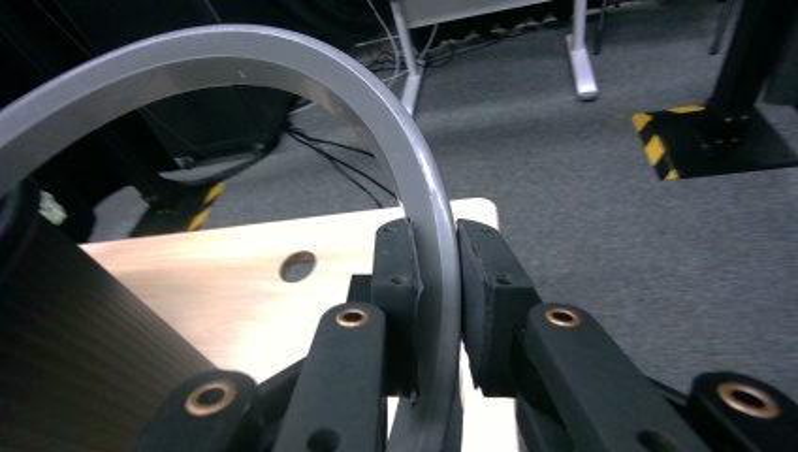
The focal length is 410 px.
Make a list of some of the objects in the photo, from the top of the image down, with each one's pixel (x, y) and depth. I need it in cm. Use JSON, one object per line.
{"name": "black cable", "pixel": [450, 49], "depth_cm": 212.7}
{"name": "black cable", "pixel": [384, 61], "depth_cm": 219.8}
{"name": "black cable", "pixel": [296, 134], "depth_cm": 197.2}
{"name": "black metal stand base", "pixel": [674, 144], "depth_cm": 132.6}
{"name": "black cable", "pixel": [226, 174], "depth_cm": 187.1}
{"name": "black metal stand base", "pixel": [191, 209], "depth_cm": 176.5}
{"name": "dark cylindrical container", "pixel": [85, 362], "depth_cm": 26.4}

